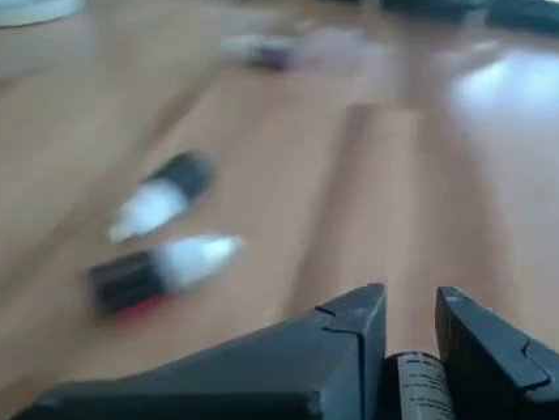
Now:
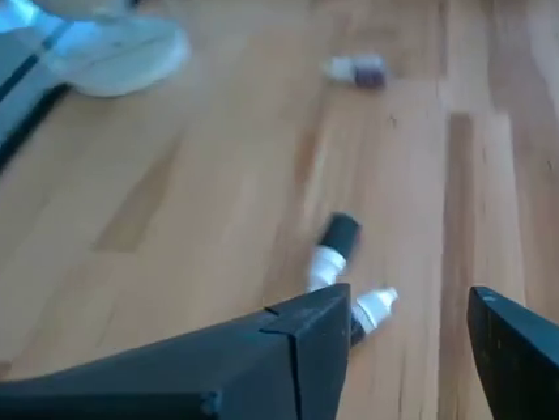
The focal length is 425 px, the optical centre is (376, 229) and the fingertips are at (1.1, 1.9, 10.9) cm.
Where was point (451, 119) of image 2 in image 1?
[353, 108]
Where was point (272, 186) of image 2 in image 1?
[120, 129]
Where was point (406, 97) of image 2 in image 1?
[309, 83]
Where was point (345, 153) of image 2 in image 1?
[221, 116]
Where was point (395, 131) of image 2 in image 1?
[286, 107]
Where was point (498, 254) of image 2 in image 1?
[378, 222]
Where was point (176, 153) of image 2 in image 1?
[18, 83]
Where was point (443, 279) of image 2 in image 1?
[308, 238]
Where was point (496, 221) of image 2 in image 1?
[384, 194]
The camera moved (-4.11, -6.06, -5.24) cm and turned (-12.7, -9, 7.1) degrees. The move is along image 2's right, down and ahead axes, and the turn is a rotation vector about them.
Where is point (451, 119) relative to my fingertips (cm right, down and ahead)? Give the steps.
Match in image 1: (353, 108)
Lens distortion: small
Without the rotation = (353, 108) rotated by (12.7, 9, -7.1) degrees = (399, -3)
Shift in y = -3 - 119 = -122 px
Pixels from centre = -3 - 229 = -232 px
Depth = (focal length × move down - pixels from centre × move ahead) / shift = (425 × (-6.06) - (-232) × (-5.24)) / (-122) = (-2575.5 - 1215.68) / (-122) = -3791.18 / (-122) = 31.1 cm
Right of the camera = (x - centre x) × depth / focal length = (451 - 376) × 31.1 / 425 = 5.5 cm
Down from the camera = (y - centre y) × depth / focal length = (119 - 229) × 31.1 / 425 = -8.0 cm
Offset = (right, down, depth) - fingertips = (5.5, -8.0, 31.1) - (1.1, 1.9, 10.9) = (4.4, -9.9, 20.2) cm
Between the fingers? no
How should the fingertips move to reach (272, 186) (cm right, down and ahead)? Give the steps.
Match in image 1: (120, 129)
Lens distortion: small
Without the rotation = (120, 129) rotated by (12.7, 9, -7.1) degrees = (174, 65)
Shift in y = 65 - 186 = -121 px
Pixels from centre = 65 - 229 = -164 px
Depth = (focal length × move down - pixels from centre × move ahead) / shift = (425 × (-6.06) - (-164) × (-5.24)) / (-121) = (-2575.5 - 859.36) / (-121) = -3434.86 / (-121) = 28.4 cm
Right of the camera = (x - centre x) × depth / focal length = (272 - 376) × 28.4 / 425 = -6.9 cm
Down from the camera = (y - centre y) × depth / focal length = (186 - 229) × 28.4 / 425 = -2.9 cm
Offset = (right, down, depth) - fingertips = (-6.9, -2.9, 28.4) - (1.1, 1.9, 10.9) = (-8.0, -4.8, 17.5) cm
Between the fingers? no
